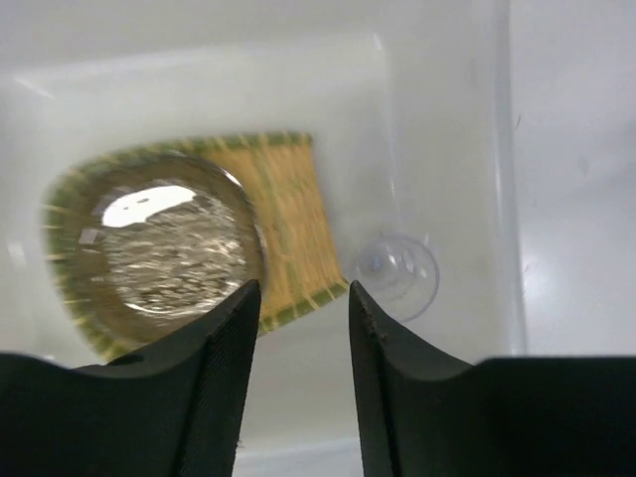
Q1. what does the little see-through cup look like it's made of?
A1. clear glass or plastic

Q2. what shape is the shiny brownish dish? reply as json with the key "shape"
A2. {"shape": "round"}

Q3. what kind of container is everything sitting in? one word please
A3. bin

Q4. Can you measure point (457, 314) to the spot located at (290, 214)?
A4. 18.6 centimetres.

